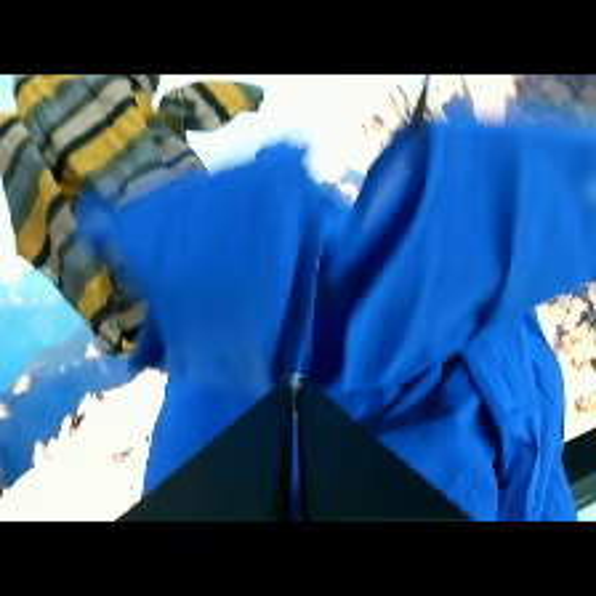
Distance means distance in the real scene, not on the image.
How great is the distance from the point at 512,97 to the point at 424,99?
11.5cm

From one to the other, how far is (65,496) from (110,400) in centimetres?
10.0

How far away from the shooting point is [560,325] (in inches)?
26.83

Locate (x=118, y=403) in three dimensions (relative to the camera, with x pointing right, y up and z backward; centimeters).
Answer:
(-16.1, -9.7, -64.9)

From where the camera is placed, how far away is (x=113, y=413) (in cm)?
64.4

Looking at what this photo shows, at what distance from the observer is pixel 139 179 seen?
677mm

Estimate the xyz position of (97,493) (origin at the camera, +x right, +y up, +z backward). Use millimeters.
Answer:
(-172, -177, -609)

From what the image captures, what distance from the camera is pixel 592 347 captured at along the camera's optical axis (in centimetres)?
67.3

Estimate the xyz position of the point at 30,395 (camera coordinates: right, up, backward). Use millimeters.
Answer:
(-249, -88, -646)

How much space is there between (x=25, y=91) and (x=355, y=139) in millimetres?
391

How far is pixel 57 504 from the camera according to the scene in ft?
1.984

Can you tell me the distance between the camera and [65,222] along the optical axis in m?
0.674

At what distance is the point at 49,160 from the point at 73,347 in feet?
0.684

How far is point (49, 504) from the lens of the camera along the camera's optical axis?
60.4 cm

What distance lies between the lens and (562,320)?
683 mm

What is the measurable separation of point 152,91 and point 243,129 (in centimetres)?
12.2

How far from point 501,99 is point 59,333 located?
0.606 meters

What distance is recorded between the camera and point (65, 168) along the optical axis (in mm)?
696
